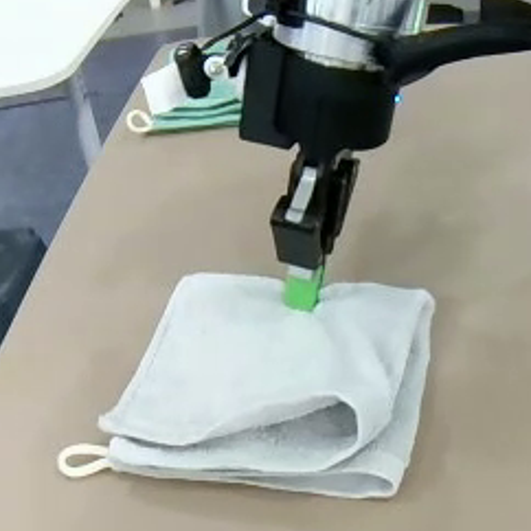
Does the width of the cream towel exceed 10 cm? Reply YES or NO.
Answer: YES
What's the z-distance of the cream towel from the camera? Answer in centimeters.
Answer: 51.2 cm
